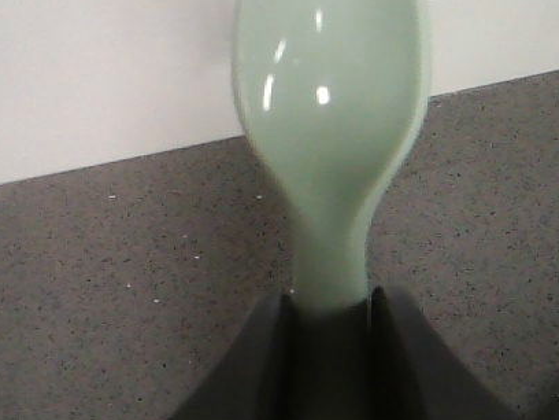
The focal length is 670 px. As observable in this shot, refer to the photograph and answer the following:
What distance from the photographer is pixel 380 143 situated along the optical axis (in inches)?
4.11

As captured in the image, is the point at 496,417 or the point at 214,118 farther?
the point at 214,118

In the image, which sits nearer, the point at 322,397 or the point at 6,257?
the point at 322,397

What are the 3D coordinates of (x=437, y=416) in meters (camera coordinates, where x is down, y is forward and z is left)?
(0.023, 0.078, -0.018)

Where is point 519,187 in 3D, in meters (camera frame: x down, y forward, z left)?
(-0.018, 0.519, -0.189)

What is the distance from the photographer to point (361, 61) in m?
0.103

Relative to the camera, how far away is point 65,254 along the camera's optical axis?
519 mm

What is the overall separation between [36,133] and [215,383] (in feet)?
1.550

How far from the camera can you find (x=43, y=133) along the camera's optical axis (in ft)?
1.713

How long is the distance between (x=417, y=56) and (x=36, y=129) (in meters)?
0.463

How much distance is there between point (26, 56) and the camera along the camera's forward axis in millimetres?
460

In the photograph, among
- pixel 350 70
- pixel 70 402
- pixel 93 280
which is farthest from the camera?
pixel 93 280

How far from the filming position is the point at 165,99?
0.518 m

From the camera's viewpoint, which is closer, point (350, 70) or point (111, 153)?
point (350, 70)

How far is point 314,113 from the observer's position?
0.104 metres

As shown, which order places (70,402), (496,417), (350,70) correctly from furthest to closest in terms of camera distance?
(70,402)
(350,70)
(496,417)

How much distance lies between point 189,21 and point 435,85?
0.222m

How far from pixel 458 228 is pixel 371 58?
42.1 cm

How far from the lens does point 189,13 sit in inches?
17.83

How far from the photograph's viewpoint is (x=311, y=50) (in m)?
0.103

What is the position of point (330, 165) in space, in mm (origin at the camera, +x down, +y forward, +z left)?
(-7, 105, -8)

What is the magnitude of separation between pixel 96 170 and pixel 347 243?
18.90 inches

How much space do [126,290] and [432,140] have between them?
266 mm
